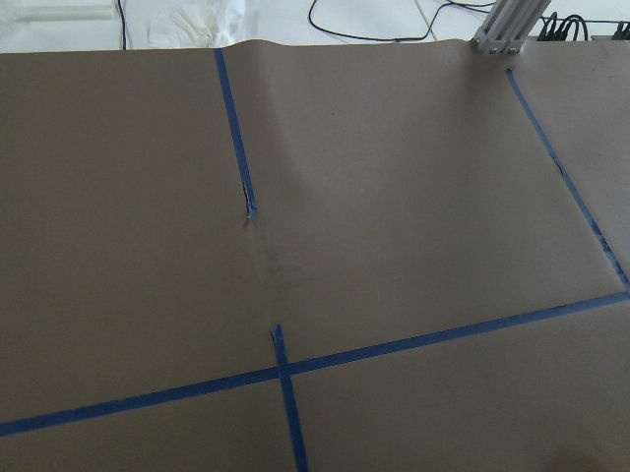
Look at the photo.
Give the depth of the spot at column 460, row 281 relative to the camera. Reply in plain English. The z-distance from the camera to the spot at column 460, row 281 is 47.6 centimeters.
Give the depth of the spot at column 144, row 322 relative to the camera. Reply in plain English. The z-distance from the camera to the spot at column 144, row 322 is 39.7 centimeters.
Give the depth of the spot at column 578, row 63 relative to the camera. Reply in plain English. The z-distance from the camera to the spot at column 578, row 63 is 69.2 centimeters.
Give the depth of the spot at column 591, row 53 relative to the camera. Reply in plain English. The z-distance from the camera to the spot at column 591, row 53 is 71.1 centimeters.
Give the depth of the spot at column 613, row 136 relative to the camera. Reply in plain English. The z-distance from the camera to the spot at column 613, row 136 is 63.0 centimeters.
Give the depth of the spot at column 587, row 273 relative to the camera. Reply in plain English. The z-distance from the camera to the spot at column 587, row 273 is 51.3 centimeters.
